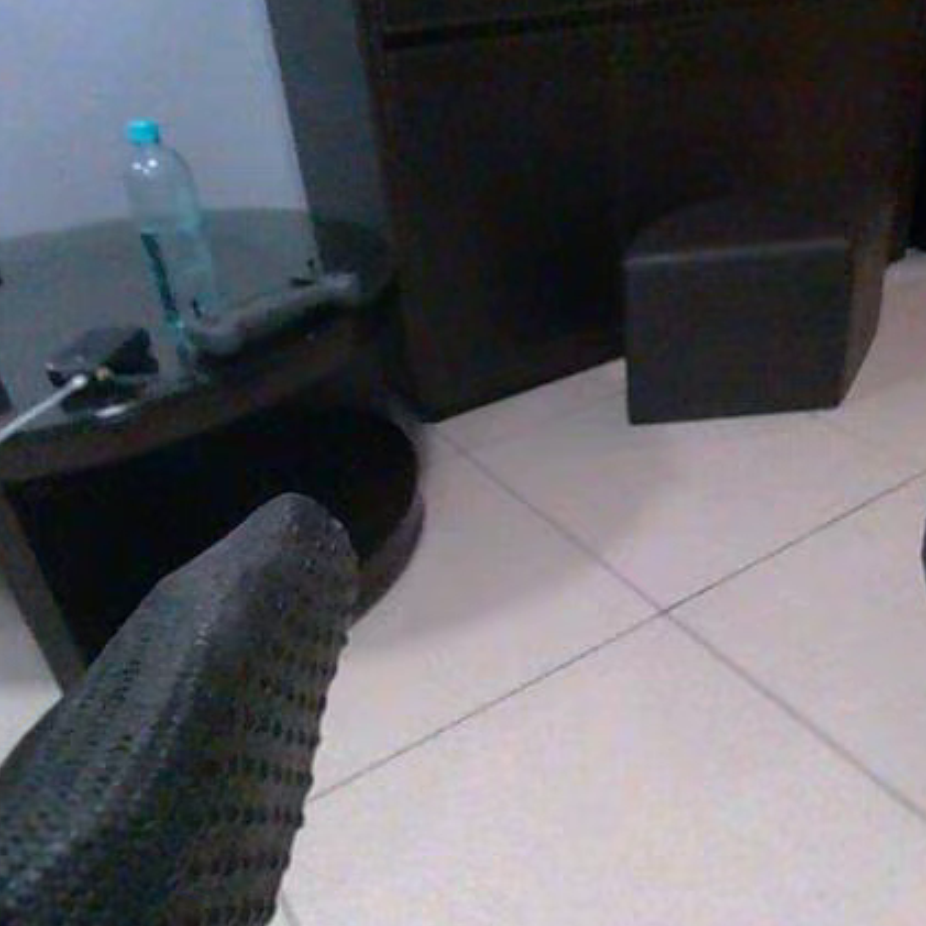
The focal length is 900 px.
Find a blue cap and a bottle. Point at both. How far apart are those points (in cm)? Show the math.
Blue cap: at (146, 133), depth ~ 89.7 cm
Bottle: at (159, 183), depth ~ 91.7 cm
Gap in the image plane ~ 4.5 cm
Depth gap = 91.7 - 89.7 = 2.0 cm
Total distance = sqrt(gap in the image plane**2 + depth gap**2) = sqrt(4.5**2 + 2.0**2) = 4.9 cm
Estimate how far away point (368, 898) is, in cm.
84.8
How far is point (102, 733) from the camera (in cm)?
6.0
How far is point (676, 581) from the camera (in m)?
1.210
